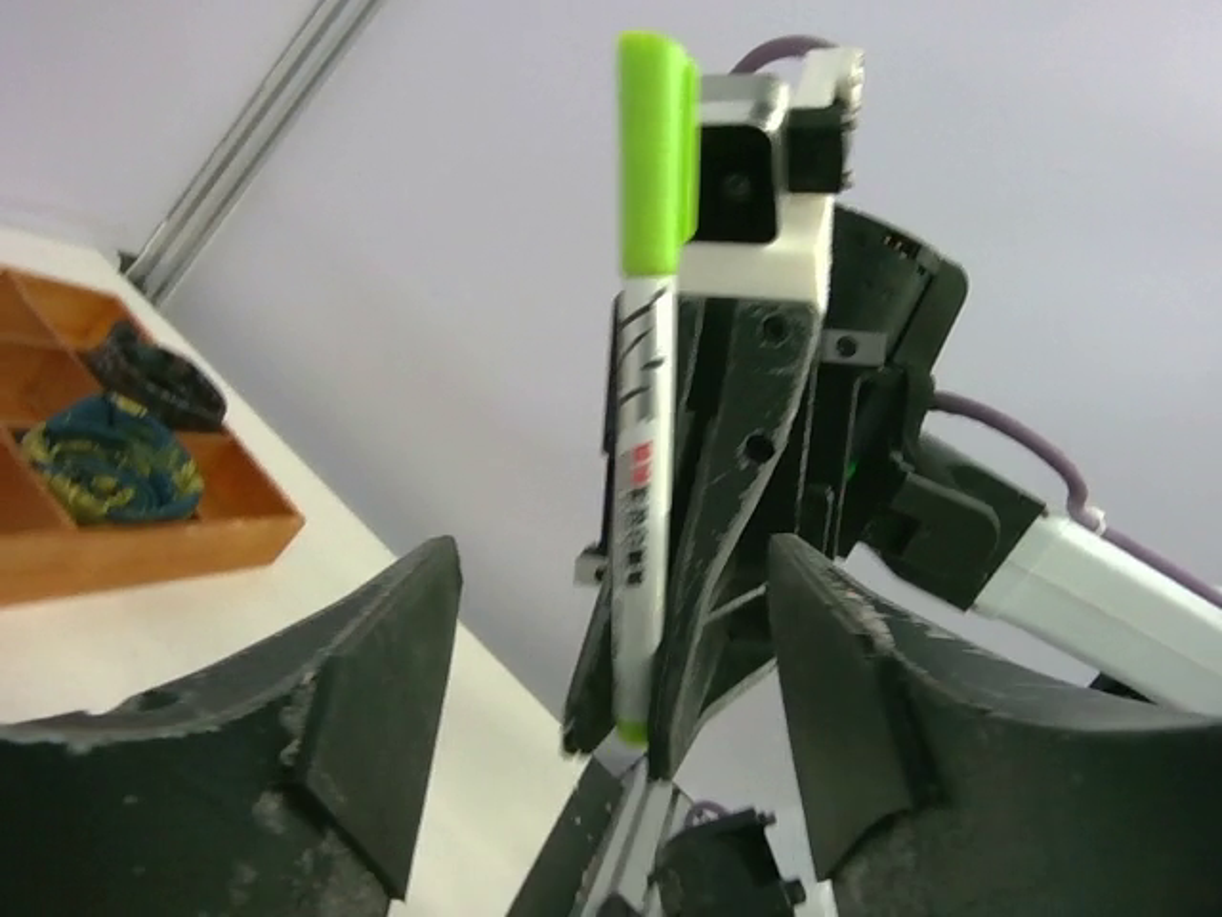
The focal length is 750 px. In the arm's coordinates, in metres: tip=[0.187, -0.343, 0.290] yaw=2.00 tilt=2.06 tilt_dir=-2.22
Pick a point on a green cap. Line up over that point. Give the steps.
Green cap: at (659, 77)
Spot straight below the gripper: (610, 553)
Error right in the picture ≈ -0.051 m (measured parallel to the ground, though from here the point appears right of the landing spot)
Error up in the picture ≈ -0.004 m
Picture right, in the arm's axes = (cos(yaw), sin(yaw)) = (cos(2.00), sin(2.00)) = (-0.416, 0.909)
Picture up, in the arm's axes = (-sin(yaw), cos(yaw)) = (-0.909, -0.416)
Move = error right × picture right + error up × picture up = -0.051 × (-0.416, 0.909) + (-0.004) × (-0.909, -0.416) = (0.025, -0.045) m
New position = tip + move = (0.187, -0.343) + (0.025, -0.045) = (0.212, -0.388) m
Length of the move = √(0.025² + (-0.045)²) = 0.051 m
Already lined up (within 0.02 m)? 0.051 ≥ 0.02, so no
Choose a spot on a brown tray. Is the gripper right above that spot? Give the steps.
Brown tray: at (52, 558)
Spot straight below the gripper: (610, 553)
Error right in the picture ≈ -0.164 m
Error up in the picture ≈ 0.213 m
Picture right, in the arm's axes = (cos(yaw), sin(yaw)) = (cos(2.00), sin(2.00)) = (-0.416, 0.909)
Picture up, in the arm's axes = (-sin(yaw), cos(yaw)) = (-0.909, -0.416)
Move = error right × picture right + error up × picture up = -0.164 × (-0.416, 0.909) + 0.213 × (-0.909, -0.416) = (-0.125, -0.238) m
New position = tip + move = (0.187, -0.343) + (-0.125, -0.238) = (0.062, -0.581) m
Length of the move = √((-0.125)² + (-0.238)²) = 0.269 m
Lined up (within 0.02 m)? 0.269 ≥ 0.02, so no
